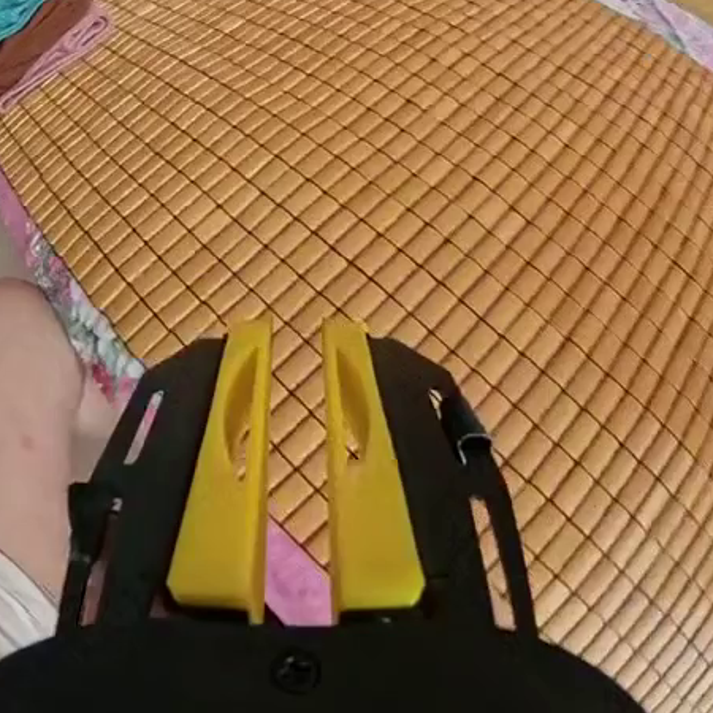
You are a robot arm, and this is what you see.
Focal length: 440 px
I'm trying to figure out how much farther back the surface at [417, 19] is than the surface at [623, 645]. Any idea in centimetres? Roughly 18.4 centimeters.
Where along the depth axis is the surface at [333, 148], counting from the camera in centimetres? Looks like 43.0 centimeters.
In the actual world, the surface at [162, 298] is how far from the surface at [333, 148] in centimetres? It's about 23.3 centimeters.
